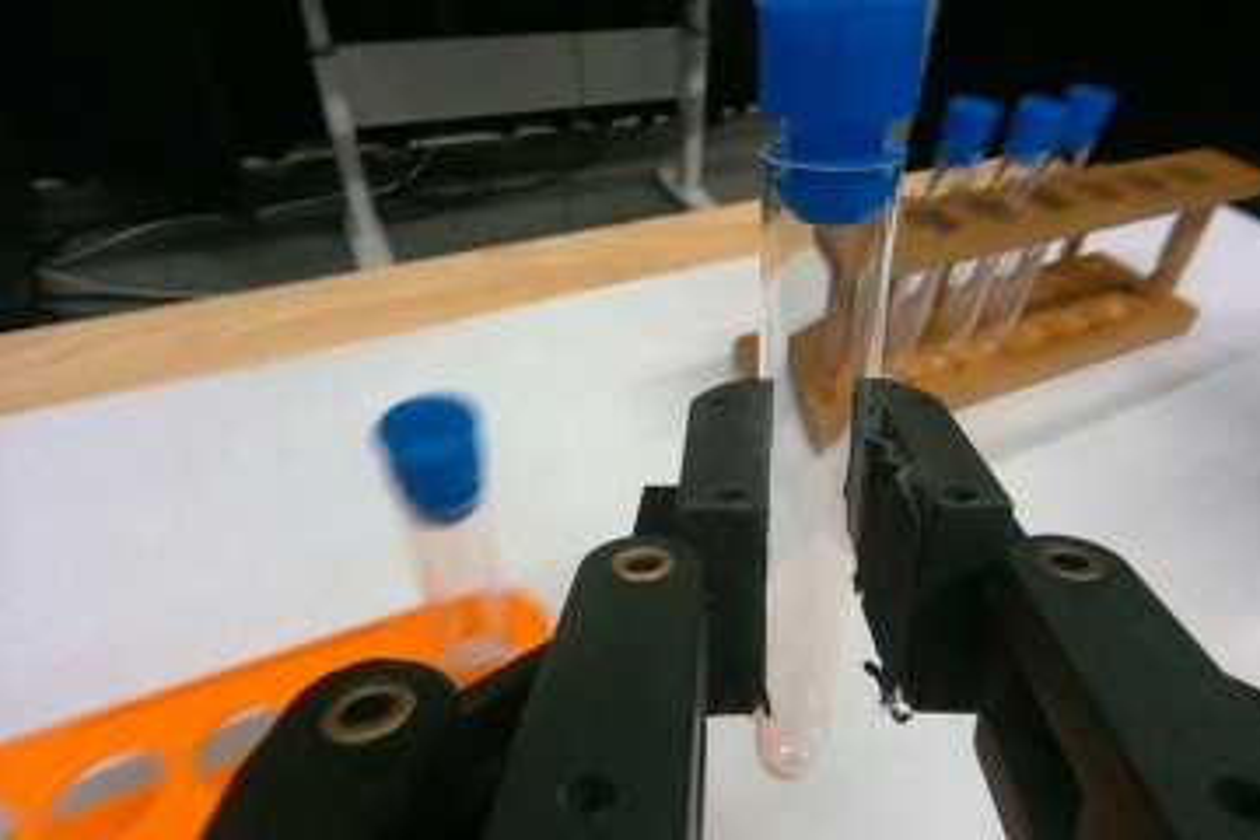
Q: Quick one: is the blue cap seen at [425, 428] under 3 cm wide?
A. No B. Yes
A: B
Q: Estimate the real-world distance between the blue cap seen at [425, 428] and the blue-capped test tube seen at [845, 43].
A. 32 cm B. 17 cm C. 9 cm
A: C
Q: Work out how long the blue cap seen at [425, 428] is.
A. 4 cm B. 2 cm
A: B
